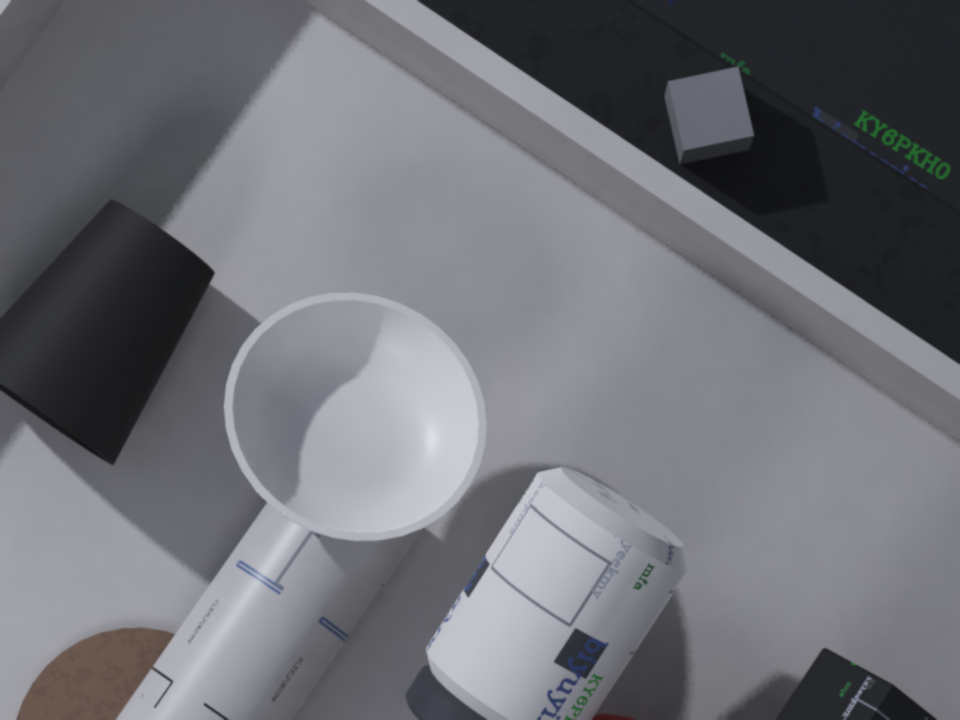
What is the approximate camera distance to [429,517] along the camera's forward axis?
1.31m

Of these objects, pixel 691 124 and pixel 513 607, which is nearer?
pixel 513 607

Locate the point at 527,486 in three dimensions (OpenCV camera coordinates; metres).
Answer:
(0.018, 0.048, 1.400)

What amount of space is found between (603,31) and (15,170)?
0.23 metres

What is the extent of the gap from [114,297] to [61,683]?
15.1 centimetres

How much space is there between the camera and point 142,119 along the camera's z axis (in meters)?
1.42

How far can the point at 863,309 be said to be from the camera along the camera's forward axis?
1337 millimetres

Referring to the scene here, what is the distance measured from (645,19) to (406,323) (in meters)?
0.17

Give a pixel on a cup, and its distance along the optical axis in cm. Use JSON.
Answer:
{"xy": [101, 328], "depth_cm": 134.5}

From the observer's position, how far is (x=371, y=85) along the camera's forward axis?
1422 mm

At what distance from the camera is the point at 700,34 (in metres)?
2.07

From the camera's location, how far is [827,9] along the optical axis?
2.08 meters

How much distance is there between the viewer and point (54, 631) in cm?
139.3

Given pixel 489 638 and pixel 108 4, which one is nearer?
pixel 489 638

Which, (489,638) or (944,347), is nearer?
(489,638)

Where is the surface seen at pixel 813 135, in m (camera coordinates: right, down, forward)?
(0.129, -0.087, 1.423)

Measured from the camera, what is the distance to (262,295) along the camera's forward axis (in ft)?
4.63

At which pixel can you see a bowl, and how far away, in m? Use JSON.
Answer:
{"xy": [355, 416], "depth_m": 1.348}

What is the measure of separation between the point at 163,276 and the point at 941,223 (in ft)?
0.99
